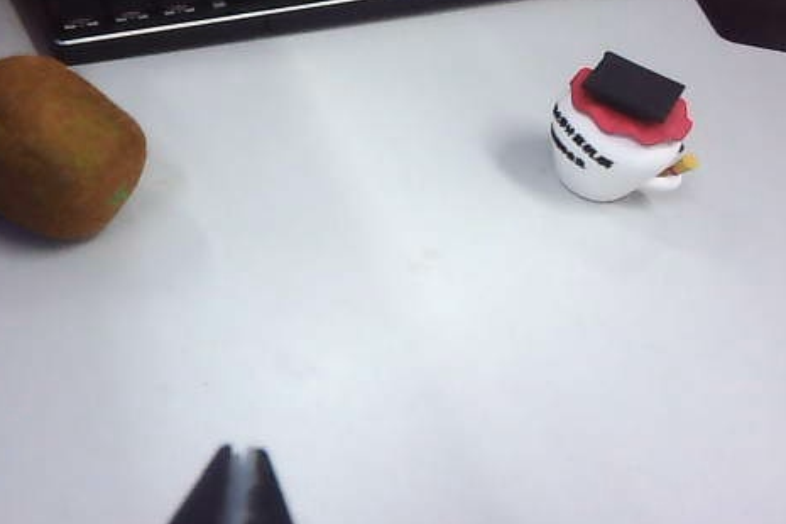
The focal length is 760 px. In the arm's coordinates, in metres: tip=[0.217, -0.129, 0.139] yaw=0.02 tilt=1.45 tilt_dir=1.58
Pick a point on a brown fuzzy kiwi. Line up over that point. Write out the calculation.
Brown fuzzy kiwi: pixel (43, 147)
Going straight down, the gripper lands: below the picture
Error right in the picture ≈ -0.076 m
Error up in the picture ≈ 0.149 m
Picture right, in the arm's axes = (cos(yaw), sin(yaw)) = (cos(0.02), sin(0.02)) = (1.000, 0.020)
Picture up, in the arm's axes = (-sin(yaw), cos(yaw)) = (-0.020, 1.000)
Move = error right × picture right + error up × picture up = -0.076 × (1.000, 0.020) + 0.149 × (-0.020, 1.000) = (-0.079, 0.147) m
Target = tip + move = (0.217, -0.129) + (-0.079, 0.147) = (0.138, 0.018) m
Distance to move = √((-0.079)² + 0.147²) = 0.167 m
Lined up before moving (within 0.02 m)? 0.167 ≥ 0.02, so no
